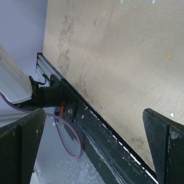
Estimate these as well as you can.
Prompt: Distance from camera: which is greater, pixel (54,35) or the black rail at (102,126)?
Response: Pixel (54,35).

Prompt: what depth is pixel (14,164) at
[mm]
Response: About 94 mm.

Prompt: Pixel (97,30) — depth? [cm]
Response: About 35.7 cm.

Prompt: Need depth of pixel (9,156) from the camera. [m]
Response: About 0.089 m.

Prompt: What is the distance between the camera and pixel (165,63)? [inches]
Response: About 9.0 in.

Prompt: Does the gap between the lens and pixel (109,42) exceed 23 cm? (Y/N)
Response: Y.

